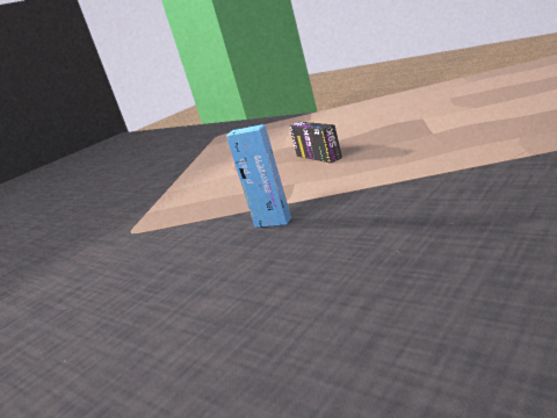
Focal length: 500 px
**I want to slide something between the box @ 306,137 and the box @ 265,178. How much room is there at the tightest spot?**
97 mm

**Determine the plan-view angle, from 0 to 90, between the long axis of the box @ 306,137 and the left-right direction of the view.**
59°

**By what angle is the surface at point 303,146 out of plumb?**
0°

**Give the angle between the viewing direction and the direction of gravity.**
69°

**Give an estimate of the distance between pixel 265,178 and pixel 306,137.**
125 mm

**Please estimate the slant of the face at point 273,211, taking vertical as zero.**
0°

